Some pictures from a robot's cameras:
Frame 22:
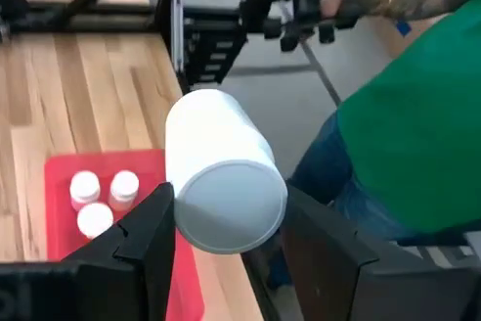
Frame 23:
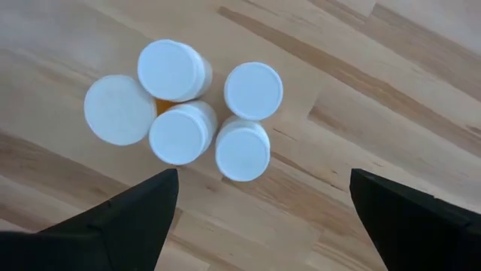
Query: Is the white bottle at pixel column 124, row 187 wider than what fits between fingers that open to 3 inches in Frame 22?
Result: Nope.
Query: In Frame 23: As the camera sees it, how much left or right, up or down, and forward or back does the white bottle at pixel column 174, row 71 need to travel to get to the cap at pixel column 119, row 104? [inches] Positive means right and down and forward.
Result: -1.5, 0.8, 0.3
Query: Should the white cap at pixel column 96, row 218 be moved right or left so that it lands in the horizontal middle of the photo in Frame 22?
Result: right
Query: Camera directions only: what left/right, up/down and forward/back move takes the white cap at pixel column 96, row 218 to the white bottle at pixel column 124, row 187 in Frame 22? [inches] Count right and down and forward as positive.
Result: 1.2, -1.5, 1.2
